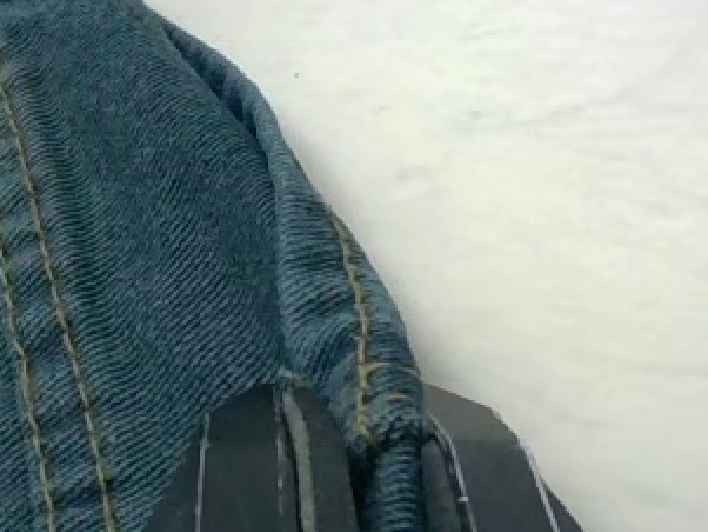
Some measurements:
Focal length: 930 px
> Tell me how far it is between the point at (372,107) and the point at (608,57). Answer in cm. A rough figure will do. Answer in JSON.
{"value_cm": 3}
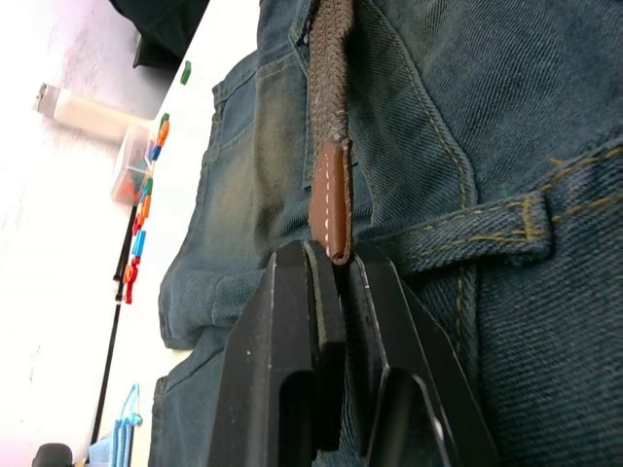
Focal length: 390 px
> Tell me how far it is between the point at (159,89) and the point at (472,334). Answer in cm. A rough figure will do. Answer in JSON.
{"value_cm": 95}
